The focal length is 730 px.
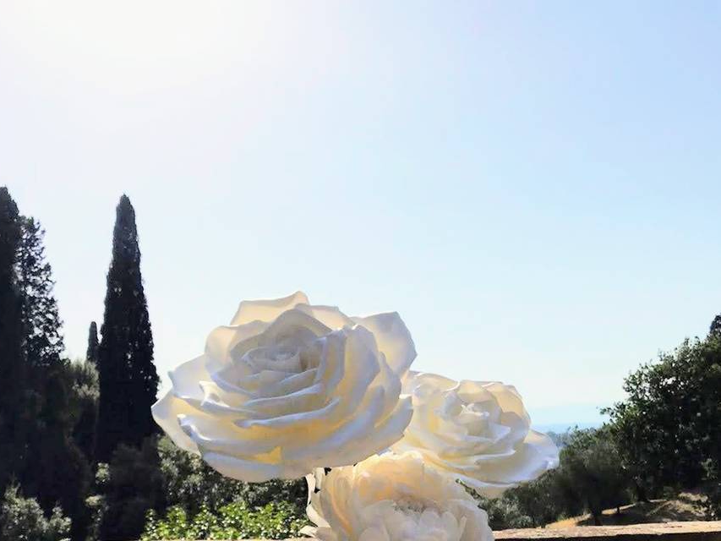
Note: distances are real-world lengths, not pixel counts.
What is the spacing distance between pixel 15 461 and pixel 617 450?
11.8 metres

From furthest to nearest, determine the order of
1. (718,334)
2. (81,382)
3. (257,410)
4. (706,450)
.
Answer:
(81,382) > (718,334) > (706,450) > (257,410)

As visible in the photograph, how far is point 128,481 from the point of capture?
12.8 meters

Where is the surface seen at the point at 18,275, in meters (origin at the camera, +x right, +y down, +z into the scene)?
(-7.83, 0.13, 16.82)

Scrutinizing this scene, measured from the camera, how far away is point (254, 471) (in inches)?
24.2

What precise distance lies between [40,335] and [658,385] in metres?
13.5

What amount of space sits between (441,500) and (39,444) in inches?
653

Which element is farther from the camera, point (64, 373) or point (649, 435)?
point (64, 373)

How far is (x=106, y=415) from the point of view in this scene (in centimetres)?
1563

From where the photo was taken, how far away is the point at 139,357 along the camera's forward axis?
642 inches

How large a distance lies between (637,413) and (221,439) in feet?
43.0

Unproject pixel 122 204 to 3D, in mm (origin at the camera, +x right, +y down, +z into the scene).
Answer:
(-5880, -1615, 18139)

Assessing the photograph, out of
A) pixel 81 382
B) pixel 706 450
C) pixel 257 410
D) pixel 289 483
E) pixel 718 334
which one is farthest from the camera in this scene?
pixel 81 382

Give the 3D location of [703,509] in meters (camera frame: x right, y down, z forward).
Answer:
(5.95, 4.14, 12.67)

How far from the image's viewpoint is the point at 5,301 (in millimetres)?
16137

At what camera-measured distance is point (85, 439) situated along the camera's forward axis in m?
18.3

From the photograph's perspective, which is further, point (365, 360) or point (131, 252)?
point (131, 252)

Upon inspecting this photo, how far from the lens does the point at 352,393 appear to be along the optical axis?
64 cm

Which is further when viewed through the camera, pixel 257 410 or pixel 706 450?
pixel 706 450

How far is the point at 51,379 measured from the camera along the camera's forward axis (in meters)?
16.7

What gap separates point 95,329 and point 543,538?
22.9 meters

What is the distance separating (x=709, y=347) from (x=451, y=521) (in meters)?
13.4

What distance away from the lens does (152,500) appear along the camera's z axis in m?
12.0
